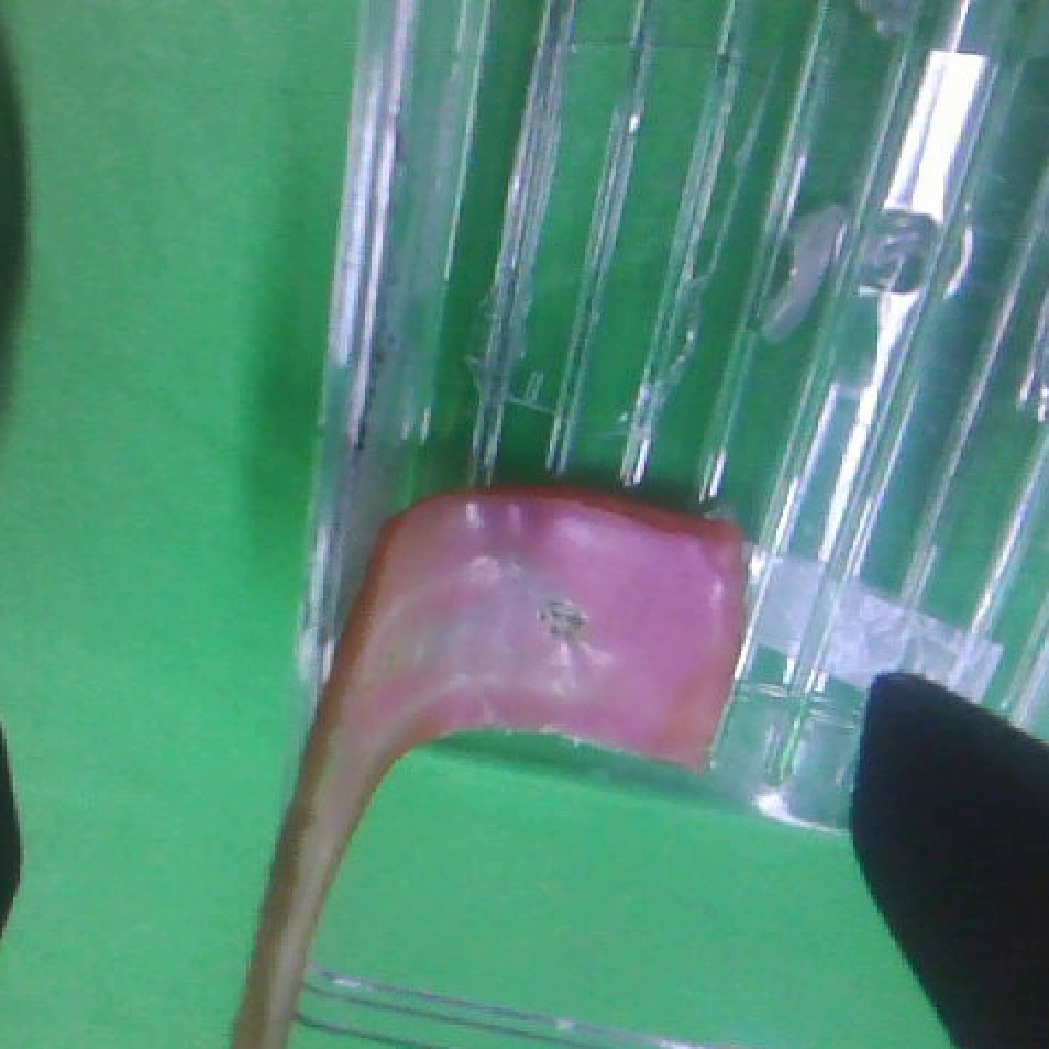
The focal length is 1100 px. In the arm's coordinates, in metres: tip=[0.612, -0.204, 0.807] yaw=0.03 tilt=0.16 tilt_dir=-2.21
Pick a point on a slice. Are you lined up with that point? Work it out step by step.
Slice: pixel (542, 610)
Going straight down, the gripper lands at: (440, 562)
Offset right in the picture ≈ 0.016 m
Offset up in the picture ≈ -0.010 m
Picture right, in the arm's axes = (cos(yaw), sin(yaw)) = (cos(0.03), sin(0.03)) = (1.000, 0.030)
Picture up, in the arm's axes = (-sin(yaw), cos(yaw)) = (-0.030, 1.000)
Move = offset right · picture right + offset up · picture up = 0.016 · (1.000, 0.030) + (-0.010) · (-0.030, 1.000) = (0.016, -0.010) m
New position = tip + move = (0.612, -0.204) + (0.016, -0.010) = (0.628, -0.214) m
Distance to move = √(0.016² + (-0.010)²) = 0.019 m
Lined up (within 0.02 m)? 0.019 < 0.02, so yes
